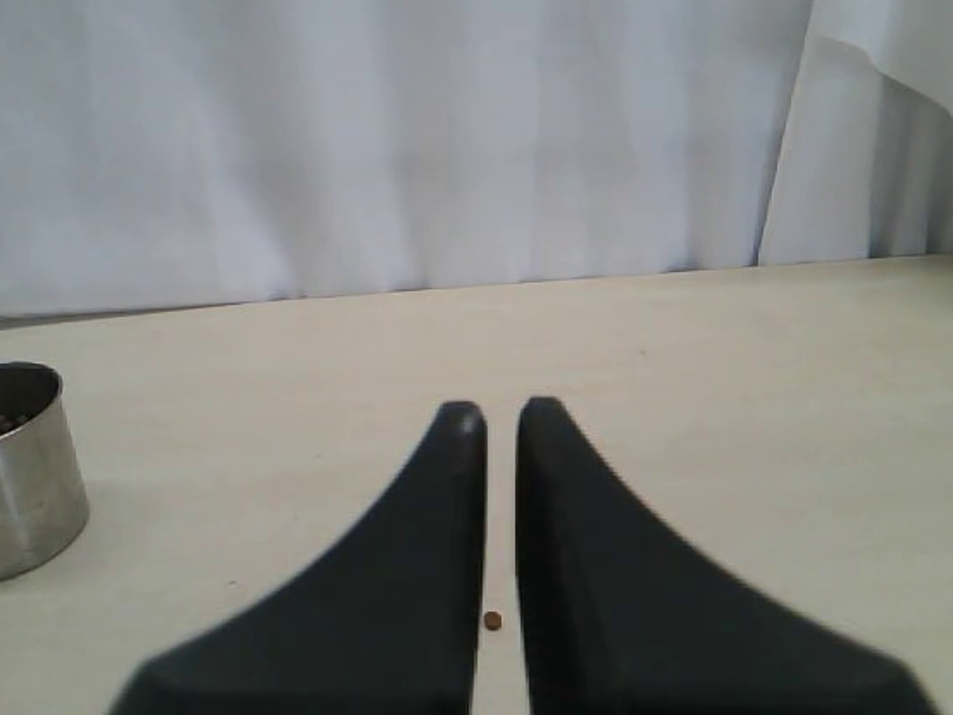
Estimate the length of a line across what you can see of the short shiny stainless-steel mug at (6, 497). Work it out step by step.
Actual span ~ 11.0 cm
Opposite edges: (6, 364), (6, 576)
Apparent span = 576 - 364 = 212 px
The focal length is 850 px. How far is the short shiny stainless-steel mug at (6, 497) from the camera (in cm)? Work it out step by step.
Depth = focal length * actual span / apparent span = 850 * 11.0 / 212 = 44.1 cm
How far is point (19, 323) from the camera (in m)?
0.682
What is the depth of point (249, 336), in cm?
64.3
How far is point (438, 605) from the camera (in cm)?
6.6
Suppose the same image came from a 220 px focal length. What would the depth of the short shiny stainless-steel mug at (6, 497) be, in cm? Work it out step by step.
Depth = focal length * actual span / apparent span = 220 * 11.0 / 212 = 11.4 cm
